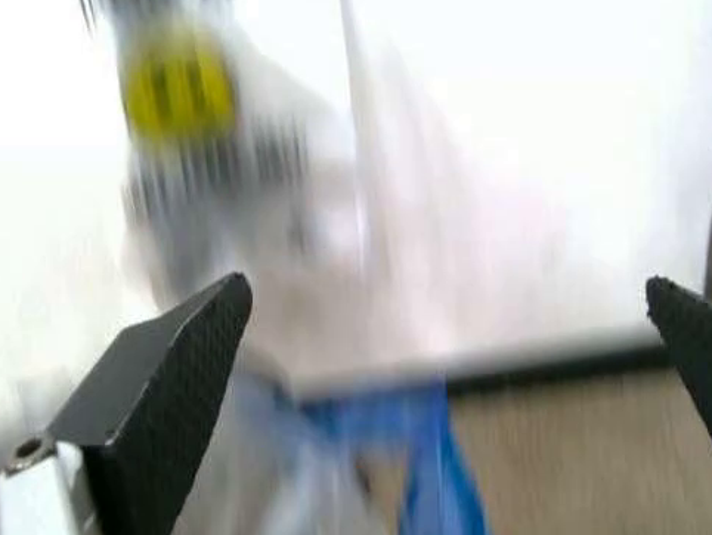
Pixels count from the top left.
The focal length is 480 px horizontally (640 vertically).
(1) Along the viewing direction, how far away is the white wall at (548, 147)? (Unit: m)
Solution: ~0.484 metres
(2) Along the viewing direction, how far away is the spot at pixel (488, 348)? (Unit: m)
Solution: ~0.581 metres
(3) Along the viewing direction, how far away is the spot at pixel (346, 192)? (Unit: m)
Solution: ~0.460 metres
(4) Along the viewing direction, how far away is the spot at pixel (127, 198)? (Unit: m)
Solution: ~0.476 metres
